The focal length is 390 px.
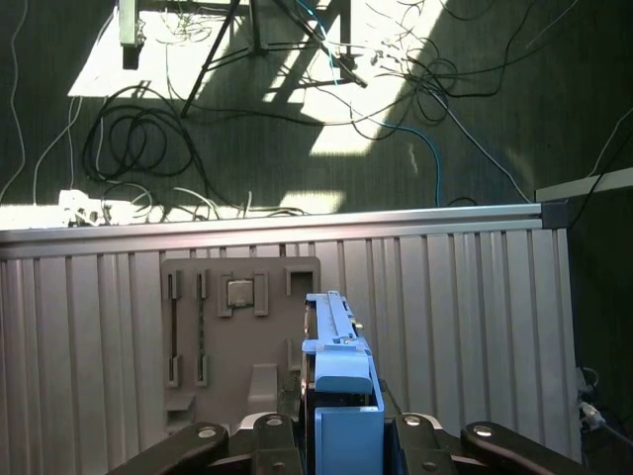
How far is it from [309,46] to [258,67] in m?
0.200

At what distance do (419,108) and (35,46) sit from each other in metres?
1.364

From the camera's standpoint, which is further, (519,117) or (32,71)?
(519,117)

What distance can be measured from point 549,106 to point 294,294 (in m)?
1.471

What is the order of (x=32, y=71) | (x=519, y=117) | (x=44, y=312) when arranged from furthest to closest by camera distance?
(x=519, y=117), (x=32, y=71), (x=44, y=312)

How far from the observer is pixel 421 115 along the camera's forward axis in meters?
1.454

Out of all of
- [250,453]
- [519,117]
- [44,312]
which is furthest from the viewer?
[519,117]

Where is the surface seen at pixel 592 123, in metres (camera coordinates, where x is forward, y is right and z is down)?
(1.510, 1.078, -0.468)

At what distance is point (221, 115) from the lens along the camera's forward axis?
1369 millimetres

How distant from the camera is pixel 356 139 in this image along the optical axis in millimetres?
1423

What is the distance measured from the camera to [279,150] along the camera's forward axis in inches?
54.71

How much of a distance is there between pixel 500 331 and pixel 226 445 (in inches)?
21.48

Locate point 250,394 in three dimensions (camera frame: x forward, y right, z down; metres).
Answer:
(0.396, -0.067, 0.154)

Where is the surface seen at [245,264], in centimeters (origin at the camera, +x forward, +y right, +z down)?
(52.0, -9.4, 2.9)

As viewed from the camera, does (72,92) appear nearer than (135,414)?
No

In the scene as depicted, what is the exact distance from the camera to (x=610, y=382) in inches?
58.59

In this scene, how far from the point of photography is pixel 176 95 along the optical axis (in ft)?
4.443

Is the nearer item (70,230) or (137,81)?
(70,230)

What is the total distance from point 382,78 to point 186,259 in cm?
119.2

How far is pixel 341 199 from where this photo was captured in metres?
1.408

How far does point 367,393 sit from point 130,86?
1511 millimetres

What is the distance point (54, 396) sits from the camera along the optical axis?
0.501 metres

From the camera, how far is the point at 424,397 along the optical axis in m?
0.547
